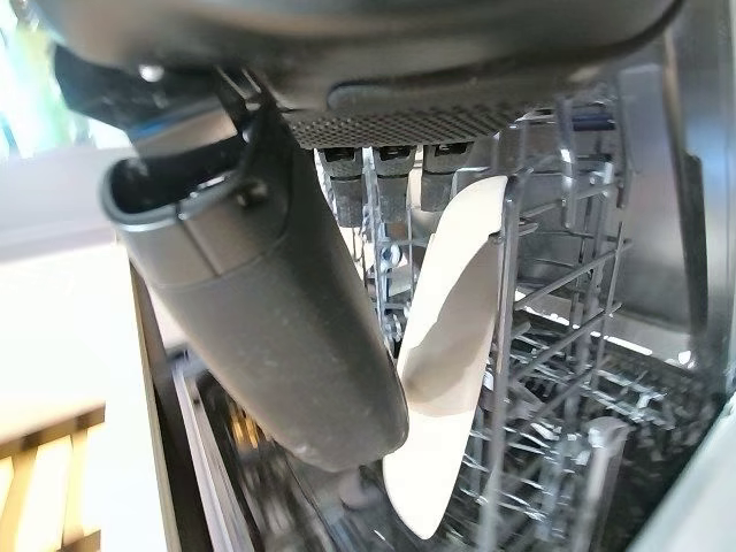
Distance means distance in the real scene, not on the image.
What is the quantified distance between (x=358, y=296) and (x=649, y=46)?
0.245 m

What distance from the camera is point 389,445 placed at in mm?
107

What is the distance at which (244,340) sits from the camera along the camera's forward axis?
0.232 ft

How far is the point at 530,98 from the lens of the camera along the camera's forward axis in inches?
2.61

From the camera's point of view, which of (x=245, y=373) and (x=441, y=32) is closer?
(x=441, y=32)

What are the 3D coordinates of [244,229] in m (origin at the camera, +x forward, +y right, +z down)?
(0.058, -0.020, -0.010)

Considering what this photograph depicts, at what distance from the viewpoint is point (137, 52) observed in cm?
4.8

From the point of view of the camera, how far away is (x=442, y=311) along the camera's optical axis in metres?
0.138

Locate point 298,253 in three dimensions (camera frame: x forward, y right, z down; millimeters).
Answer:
(67, -13, -6)

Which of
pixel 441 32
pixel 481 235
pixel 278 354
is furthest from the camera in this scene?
pixel 481 235

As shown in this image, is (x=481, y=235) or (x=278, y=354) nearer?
(x=278, y=354)

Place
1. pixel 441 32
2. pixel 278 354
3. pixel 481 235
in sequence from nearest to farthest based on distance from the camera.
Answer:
pixel 441 32
pixel 278 354
pixel 481 235

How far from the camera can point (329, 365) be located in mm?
81

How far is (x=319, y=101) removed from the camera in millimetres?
64

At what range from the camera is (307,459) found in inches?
4.05

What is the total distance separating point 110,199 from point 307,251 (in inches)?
1.30

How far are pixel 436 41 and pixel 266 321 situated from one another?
5.5cm

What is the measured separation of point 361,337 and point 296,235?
31mm

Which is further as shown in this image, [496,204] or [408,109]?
[496,204]

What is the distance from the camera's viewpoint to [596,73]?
0.189 ft

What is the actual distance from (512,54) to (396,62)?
1.8cm

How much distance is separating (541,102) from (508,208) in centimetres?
5.8

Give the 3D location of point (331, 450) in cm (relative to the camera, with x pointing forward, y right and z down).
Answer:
(10.0, -1.0, 4.7)
